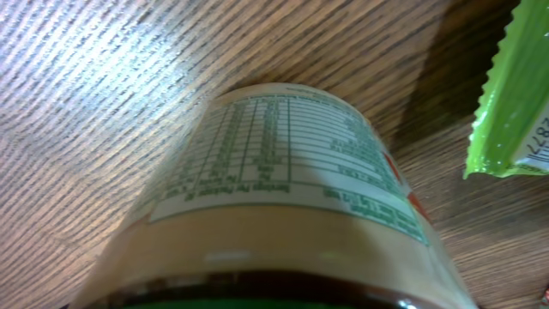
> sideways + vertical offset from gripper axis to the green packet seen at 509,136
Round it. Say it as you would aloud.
Six centimetres right and five centimetres up.
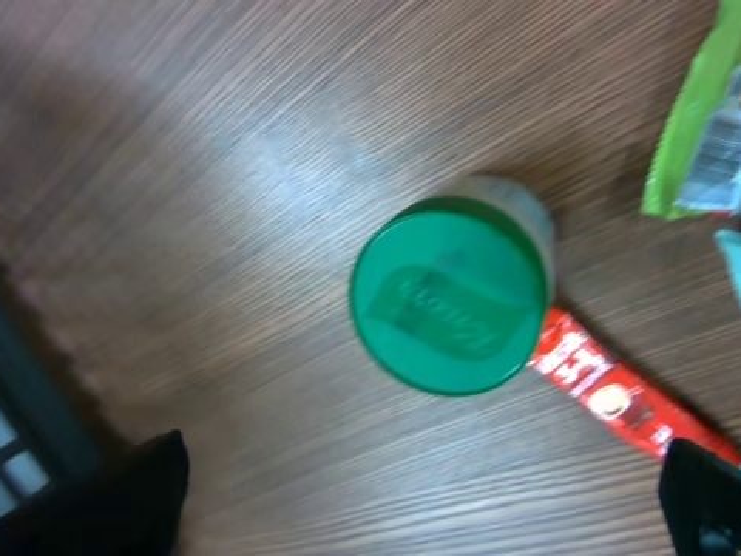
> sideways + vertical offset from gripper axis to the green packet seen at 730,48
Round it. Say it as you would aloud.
Eleven centimetres right and seven centimetres up.
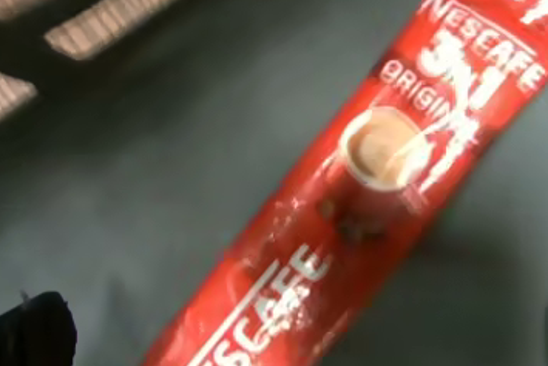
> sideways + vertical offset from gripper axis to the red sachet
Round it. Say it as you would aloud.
Four centimetres right and five centimetres up.
